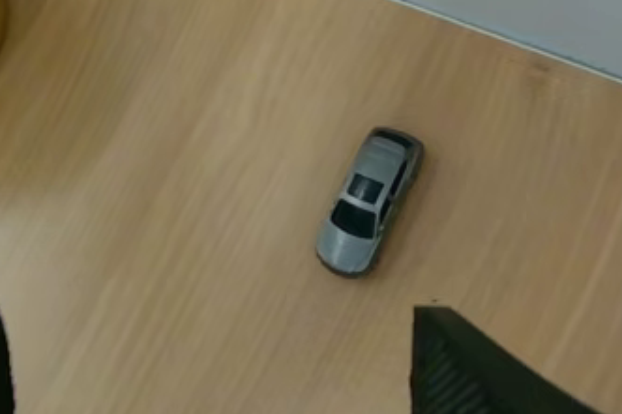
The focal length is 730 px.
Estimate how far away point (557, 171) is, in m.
0.310
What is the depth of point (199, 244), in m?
0.340
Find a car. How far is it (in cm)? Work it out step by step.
Location: (388, 158)
Opposite edges: (336, 270), (402, 131)
Apparent size = sqrt((402 - 336)^2 + (270 - 131)^2) = 154 px
Physical size: about 6.6 cm
Distance = focal length * physical size / apparent size = 730 * 6.6 / 154 = 31.3 cm
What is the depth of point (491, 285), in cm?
30.2
